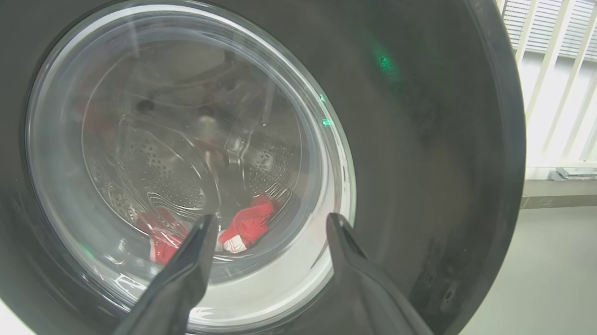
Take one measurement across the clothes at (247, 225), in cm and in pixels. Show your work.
True span ≈ 5.1 cm
Edge pixels: (236, 214), (260, 238)
Apparent span = sqrt((260 - 236)^2 + (238 - 214)^2) = 34 px
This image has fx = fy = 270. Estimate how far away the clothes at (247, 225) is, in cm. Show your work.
Depth = focal length * true span / apparent span = 270 * 5.1 / 34 = 40.5 cm
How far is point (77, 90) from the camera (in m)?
0.28
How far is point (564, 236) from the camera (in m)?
1.18
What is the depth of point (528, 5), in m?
1.08
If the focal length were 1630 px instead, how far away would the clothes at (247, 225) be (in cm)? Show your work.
Depth = focal length * true span / apparent span = 1630 * 5.1 / 34 = 244.5 cm
